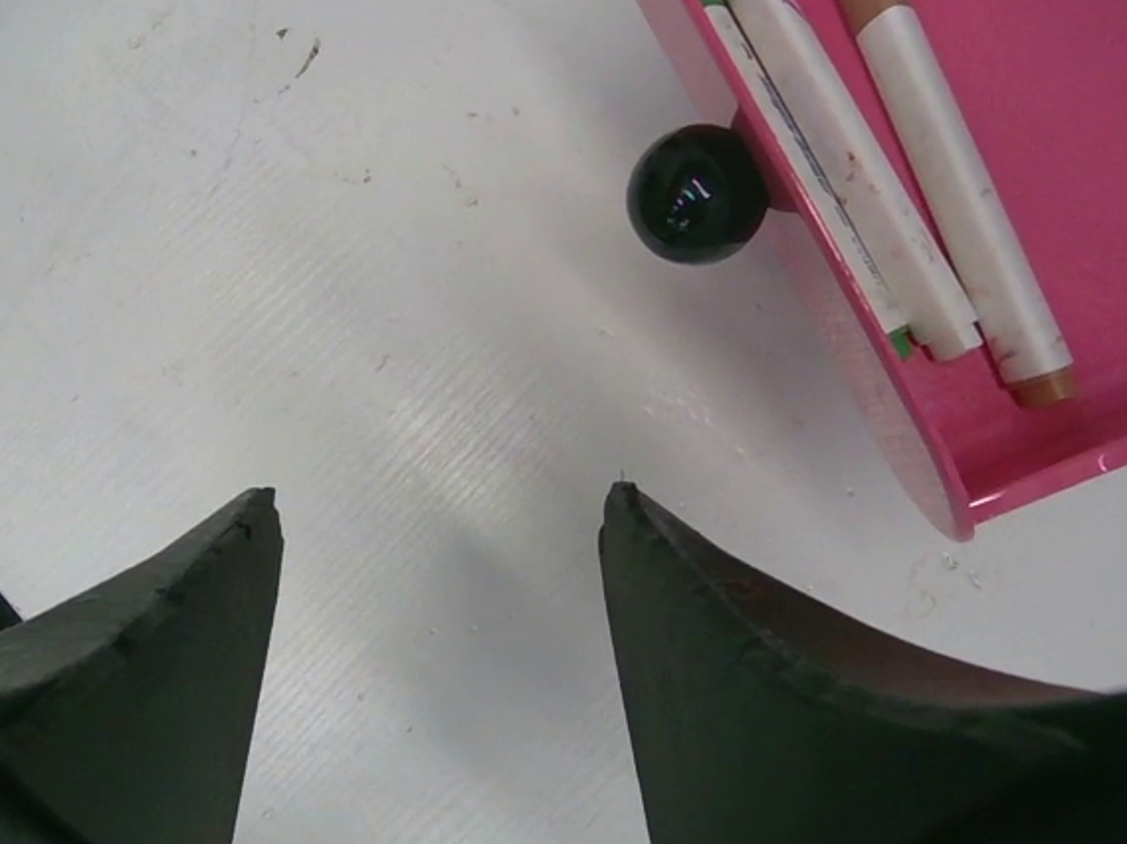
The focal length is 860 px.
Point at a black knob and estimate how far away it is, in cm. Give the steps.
Position in the image: (700, 199)
Opposite edges: (667, 137), (723, 257)
Size in pixels = √((723 - 667)² + (257 - 137)²) = 132 px
True size ≈ 2.8 cm
Distance = focal length · true size / size in pixels = 860 · 2.8 / 132 = 18.2 cm
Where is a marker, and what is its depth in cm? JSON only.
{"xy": [1021, 327], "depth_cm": 17.9}
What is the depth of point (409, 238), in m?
0.327
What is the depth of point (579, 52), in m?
0.329
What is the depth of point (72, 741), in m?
0.066
